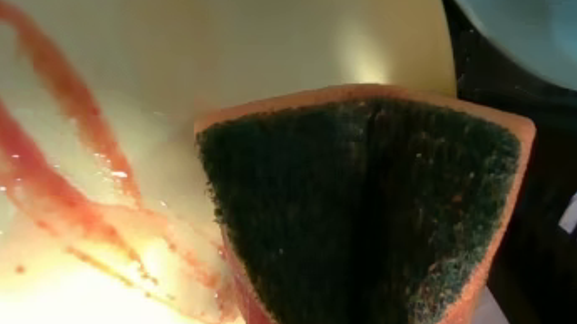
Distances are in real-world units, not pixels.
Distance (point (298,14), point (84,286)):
3 inches
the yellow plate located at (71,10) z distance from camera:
4 inches
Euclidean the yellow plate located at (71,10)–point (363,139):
2 inches
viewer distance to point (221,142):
3 inches
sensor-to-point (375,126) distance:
3 inches
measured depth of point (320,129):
3 inches
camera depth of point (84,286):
4 inches
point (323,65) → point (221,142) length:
2 inches
